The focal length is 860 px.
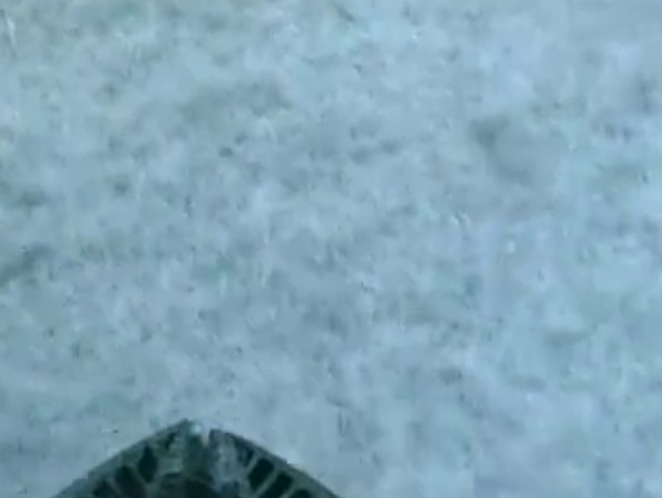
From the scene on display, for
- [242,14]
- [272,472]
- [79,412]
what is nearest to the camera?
[272,472]

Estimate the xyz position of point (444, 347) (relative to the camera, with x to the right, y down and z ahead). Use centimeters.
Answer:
(2.4, 2.1, 18.5)

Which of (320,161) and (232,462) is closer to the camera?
(232,462)

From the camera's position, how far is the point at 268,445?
0.562 feet

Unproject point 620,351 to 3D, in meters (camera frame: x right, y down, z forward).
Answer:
(0.061, 0.022, 0.188)

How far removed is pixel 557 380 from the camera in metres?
0.18

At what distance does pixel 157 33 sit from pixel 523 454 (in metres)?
0.13

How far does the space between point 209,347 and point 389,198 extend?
0.180ft

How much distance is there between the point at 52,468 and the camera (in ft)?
0.54

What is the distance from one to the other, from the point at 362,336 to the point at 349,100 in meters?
0.06

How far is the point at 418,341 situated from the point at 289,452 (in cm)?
3.7

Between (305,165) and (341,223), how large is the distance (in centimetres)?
1.7

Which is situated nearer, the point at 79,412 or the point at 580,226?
the point at 79,412

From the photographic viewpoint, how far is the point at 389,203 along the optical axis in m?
0.20

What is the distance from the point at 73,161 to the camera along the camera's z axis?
0.20 meters

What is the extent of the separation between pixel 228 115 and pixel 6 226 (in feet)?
0.19

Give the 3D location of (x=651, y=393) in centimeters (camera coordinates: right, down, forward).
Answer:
(6.6, 3.0, 18.5)

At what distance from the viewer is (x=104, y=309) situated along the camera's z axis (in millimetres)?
182

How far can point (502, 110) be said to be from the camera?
0.710ft

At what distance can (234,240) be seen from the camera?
0.19m

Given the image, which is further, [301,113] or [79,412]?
[301,113]

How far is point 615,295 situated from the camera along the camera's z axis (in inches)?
7.66

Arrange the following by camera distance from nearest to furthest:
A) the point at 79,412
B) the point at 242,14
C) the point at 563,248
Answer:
the point at 79,412 → the point at 563,248 → the point at 242,14
